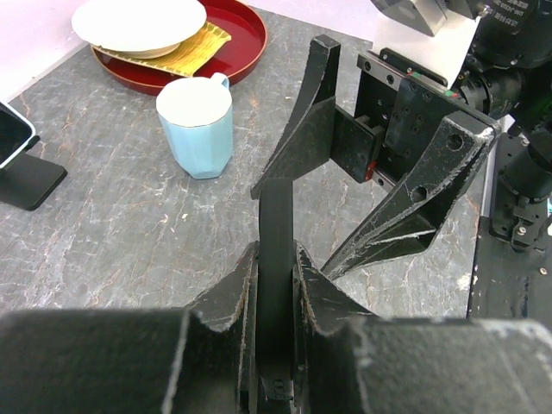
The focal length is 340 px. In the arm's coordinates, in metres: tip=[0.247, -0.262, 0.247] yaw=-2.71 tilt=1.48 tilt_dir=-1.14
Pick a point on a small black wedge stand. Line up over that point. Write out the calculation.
Small black wedge stand: at (29, 180)
Where the gripper would land: (277, 250)
Error right in the picture: about -0.316 m
Error up in the picture: about 0.204 m
Picture right, in the arm's axes = (cos(yaw), sin(yaw)) = (cos(-2.71), sin(-2.71)) = (-0.908, -0.418)
Picture up, in the arm's axes = (-sin(yaw), cos(yaw)) = (0.418, -0.908)
Move = error right * picture right + error up * picture up = -0.316 * (-0.908, -0.418) + 0.204 * (0.418, -0.908) = (0.372, -0.053) m
Goal = tip + move = (0.247, -0.262) + (0.372, -0.053) = (0.619, -0.315) m
Distance to move = sqrt(0.372^2 + (-0.053)^2) = 0.376 m
Lined up to begin with (within 0.02 m)? 0.376 >= 0.02, so no
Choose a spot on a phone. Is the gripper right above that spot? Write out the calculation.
Phone: at (18, 133)
Where the gripper would land: (277, 250)
Error right in the picture: about -0.295 m
Error up in the picture: about 0.218 m
Picture right, in the arm's axes = (cos(yaw), sin(yaw)) = (cos(-2.71), sin(-2.71)) = (-0.908, -0.418)
Picture up, in the arm's axes = (-sin(yaw), cos(yaw)) = (0.418, -0.908)
Move = error right * picture right + error up * picture up = -0.295 * (-0.908, -0.418) + 0.218 * (0.418, -0.908) = (0.359, -0.075) m
Goal = tip + move = (0.247, -0.262) + (0.359, -0.075) = (0.606, -0.337) m
Distance to move = sqrt(0.359^2 + (-0.075)^2) = 0.367 m
Lined up (within 0.02 m)? 0.367 >= 0.02, so no
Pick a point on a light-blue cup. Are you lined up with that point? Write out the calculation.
Light-blue cup: at (194, 105)
Where the gripper would land: (277, 250)
Error right in the picture: about -0.091 m
Error up in the picture: about 0.236 m
Picture right, in the arm's axes = (cos(yaw), sin(yaw)) = (cos(-2.71), sin(-2.71)) = (-0.908, -0.418)
Picture up, in the arm's axes = (-sin(yaw), cos(yaw)) = (0.418, -0.908)
Move = error right * picture right + error up * picture up = -0.091 * (-0.908, -0.418) + 0.236 * (0.418, -0.908) = (0.181, -0.176) m
Goal = tip + move = (0.247, -0.262) + (0.181, -0.176) = (0.428, -0.438) m
Distance to move = sqrt(0.181^2 + (-0.176)^2) = 0.252 m
Lined up (within 0.02 m)? 0.252 >= 0.02, so no
